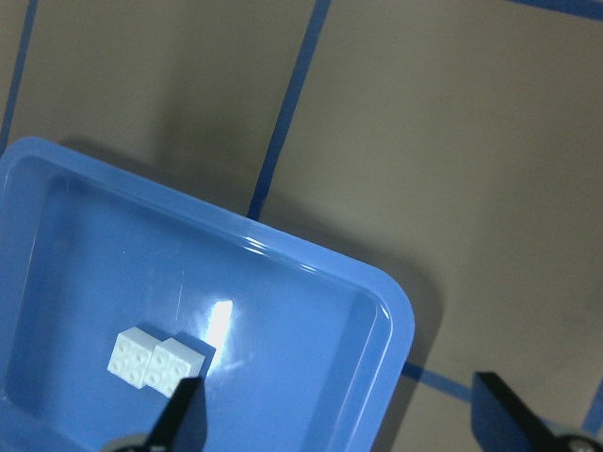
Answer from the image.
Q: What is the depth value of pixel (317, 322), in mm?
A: 301 millimeters
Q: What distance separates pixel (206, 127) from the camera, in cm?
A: 31.6 centimeters
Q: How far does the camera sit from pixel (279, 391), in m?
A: 0.313 meters
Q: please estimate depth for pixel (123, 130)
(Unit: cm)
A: 33.6 centimeters
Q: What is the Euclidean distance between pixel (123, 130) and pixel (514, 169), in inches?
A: 11.0 inches
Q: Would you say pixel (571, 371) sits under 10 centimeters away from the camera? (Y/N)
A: N
